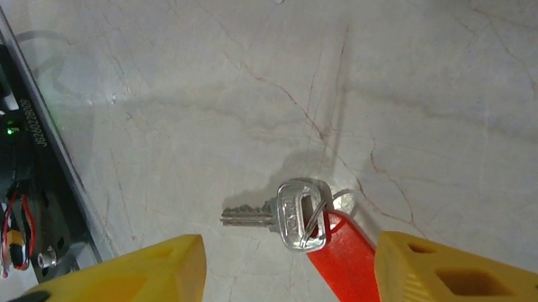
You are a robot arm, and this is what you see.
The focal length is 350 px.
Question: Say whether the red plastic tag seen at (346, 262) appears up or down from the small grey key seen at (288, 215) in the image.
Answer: down

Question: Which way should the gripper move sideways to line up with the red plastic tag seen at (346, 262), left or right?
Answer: right

